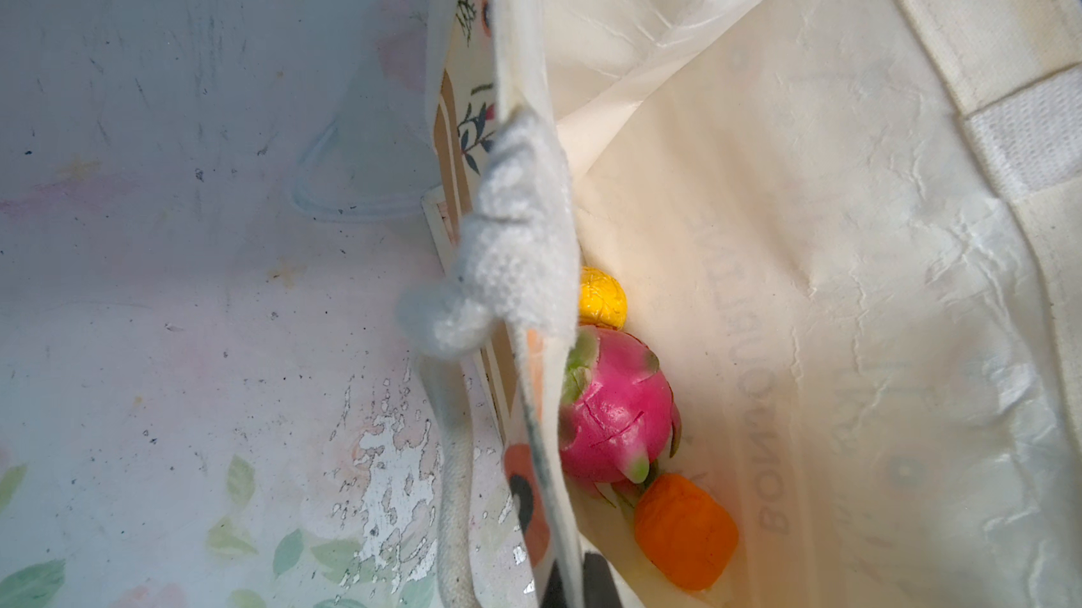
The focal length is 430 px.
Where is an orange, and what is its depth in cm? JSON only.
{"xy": [686, 530], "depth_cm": 25.5}
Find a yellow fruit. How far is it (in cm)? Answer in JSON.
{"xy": [601, 298], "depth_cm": 27.5}
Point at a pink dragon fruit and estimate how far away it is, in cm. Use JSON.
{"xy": [617, 419], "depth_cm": 23.5}
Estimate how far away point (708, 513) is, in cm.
25.9
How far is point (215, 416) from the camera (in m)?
0.279
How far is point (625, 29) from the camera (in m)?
0.165
